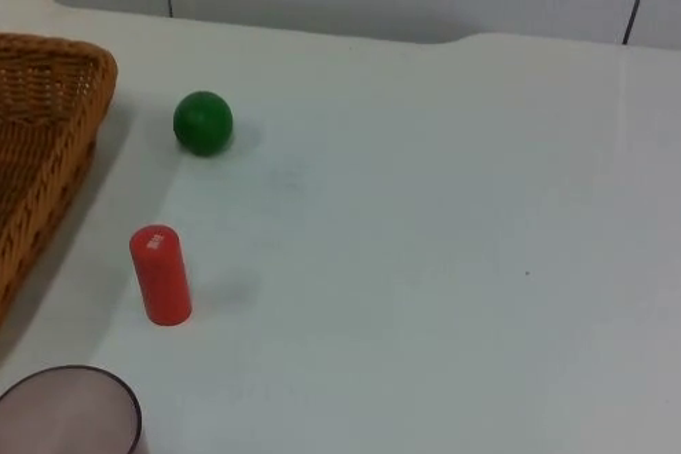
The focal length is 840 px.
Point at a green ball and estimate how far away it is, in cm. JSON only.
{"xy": [201, 119], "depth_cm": 60.5}
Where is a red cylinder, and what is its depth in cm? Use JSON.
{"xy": [156, 249], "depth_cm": 47.7}
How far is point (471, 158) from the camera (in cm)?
61.8
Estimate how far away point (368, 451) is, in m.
0.456
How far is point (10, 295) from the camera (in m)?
0.514
